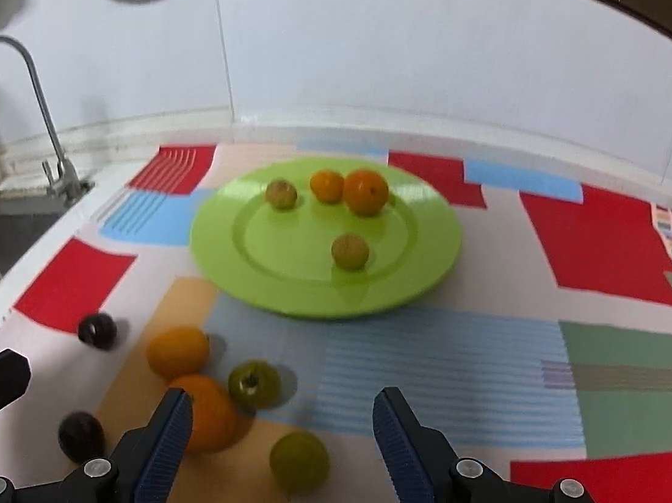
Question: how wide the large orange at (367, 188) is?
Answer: Approx. 0.038 metres.

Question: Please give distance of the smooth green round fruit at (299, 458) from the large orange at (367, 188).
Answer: Approx. 0.219 metres.

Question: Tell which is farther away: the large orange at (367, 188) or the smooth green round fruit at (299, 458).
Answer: The large orange.

